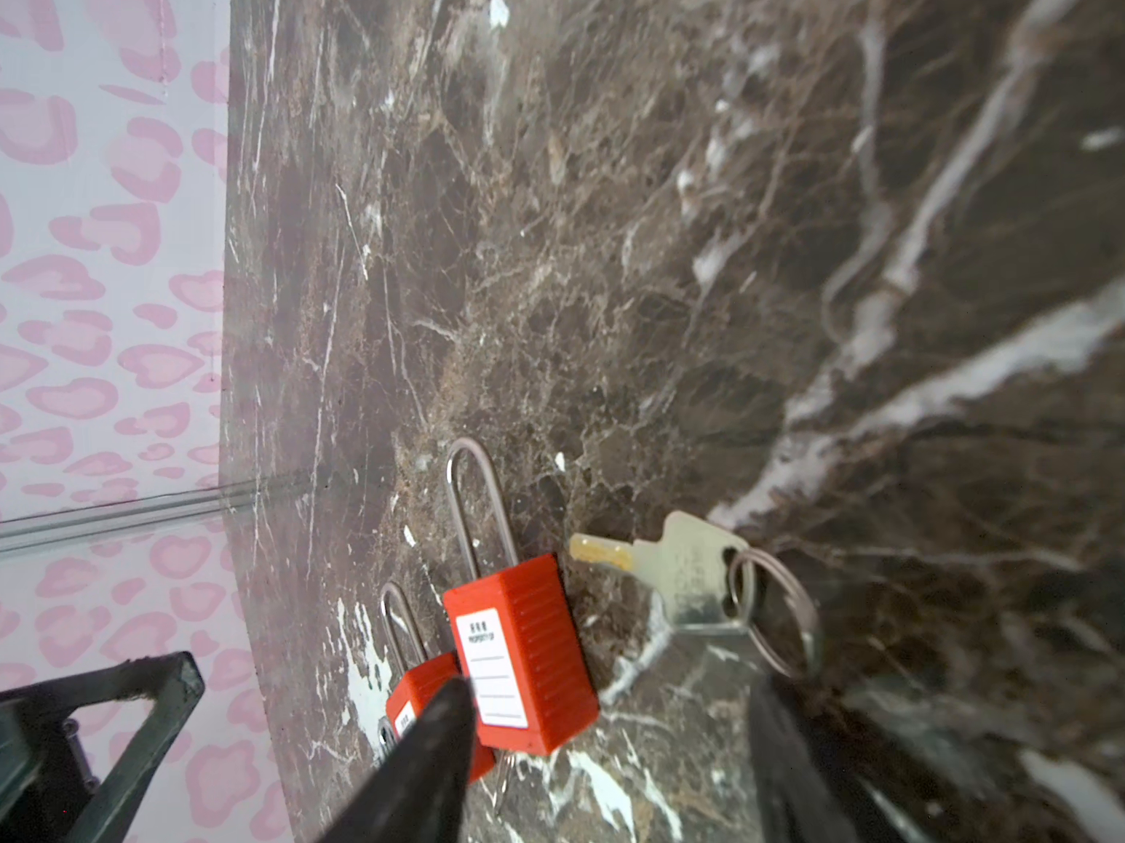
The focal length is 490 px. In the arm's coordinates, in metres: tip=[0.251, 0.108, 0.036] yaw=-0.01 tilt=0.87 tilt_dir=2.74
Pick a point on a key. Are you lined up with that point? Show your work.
Key: at (680, 564)
Where the gripper would land if lowered vertically: (689, 645)
Offset right in the image ≈ -0.003 m
Offset up in the image ≈ 0.018 m
Image right, in the arm's axes = (cos(yaw), sin(yaw)) = (cos(-0.01), sin(-0.01)) = (1.000, -0.010)
Image up, in the arm's axes = (-sin(yaw), cos(yaw)) = (0.010, 1.000)
Move = offset right × image right + offset up × image up = -0.003 × (1.000, -0.010) + 0.018 × (0.010, 1.000) = (-0.003, 0.018) m
Target = tip + move = (0.251, 0.108) + (-0.003, 0.018) = (0.248, 0.126) m
Length of the move = √((-0.003)² + 0.018²) = 0.018 m
Lined up (within 0.02 m)? 0.018 < 0.02, so yes
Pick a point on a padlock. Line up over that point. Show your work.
Padlock: at (510, 613)
Where the gripper would land if lowered vertically: (689, 645)
Offset right in the image ≈ -0.045 m
Offset up in the image ≈ -0.002 m
Image right, in the arm's axes = (cos(yaw), sin(yaw)) = (cos(-0.01), sin(-0.01)) = (1.000, -0.010)
Image up, in the arm's axes = (-sin(yaw), cos(yaw)) = (0.010, 1.000)
Move = offset right × image right + offset up × image up = -0.045 × (1.000, -0.010) + (-0.002) × (0.010, 1.000) = (-0.045, -0.002) m
Target = tip + move = (0.251, 0.108) + (-0.045, -0.002) = (0.206, 0.106) m
Length of the move = √((-0.045)² + (-0.002)²) = 0.045 m
Already lined up (within 0.02 m)? 0.045 ≥ 0.02, so no
